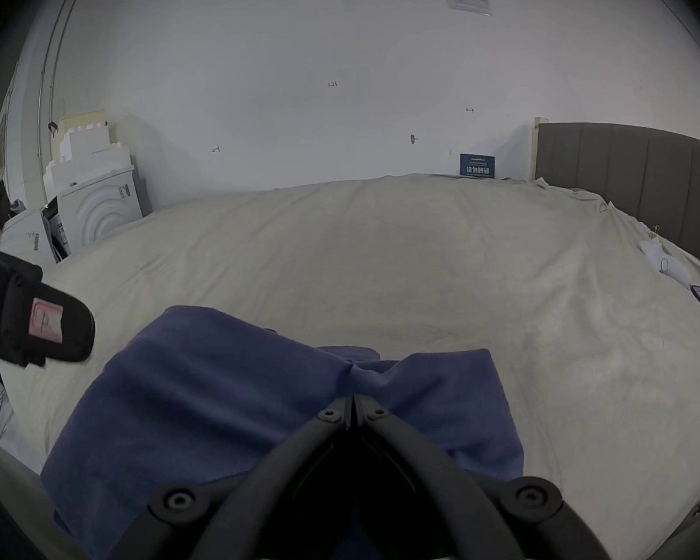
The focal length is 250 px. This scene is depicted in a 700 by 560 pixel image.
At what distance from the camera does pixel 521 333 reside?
16.2 centimetres

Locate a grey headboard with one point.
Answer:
(617, 163)

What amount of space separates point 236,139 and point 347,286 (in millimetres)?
1220

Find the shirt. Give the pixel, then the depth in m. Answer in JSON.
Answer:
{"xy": [209, 386], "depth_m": 0.127}

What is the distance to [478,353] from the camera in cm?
13.6

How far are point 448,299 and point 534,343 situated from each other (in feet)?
0.280

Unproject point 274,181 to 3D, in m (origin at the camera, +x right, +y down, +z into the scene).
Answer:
(-0.377, -0.488, 1.138)

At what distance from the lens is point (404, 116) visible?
0.932 m

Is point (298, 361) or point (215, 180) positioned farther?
point (215, 180)

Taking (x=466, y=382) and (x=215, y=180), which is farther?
(x=215, y=180)

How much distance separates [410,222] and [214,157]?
1221 mm

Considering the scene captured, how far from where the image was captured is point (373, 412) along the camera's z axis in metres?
0.084

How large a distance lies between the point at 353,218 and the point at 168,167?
1.414m

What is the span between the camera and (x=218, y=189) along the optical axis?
117.9 centimetres

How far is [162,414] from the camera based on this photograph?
0.109m

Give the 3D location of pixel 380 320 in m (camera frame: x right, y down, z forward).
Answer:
(0.024, 0.032, 0.196)

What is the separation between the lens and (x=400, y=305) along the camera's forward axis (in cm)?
21.0

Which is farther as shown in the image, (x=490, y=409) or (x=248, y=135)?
(x=248, y=135)

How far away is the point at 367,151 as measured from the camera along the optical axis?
1.030 meters
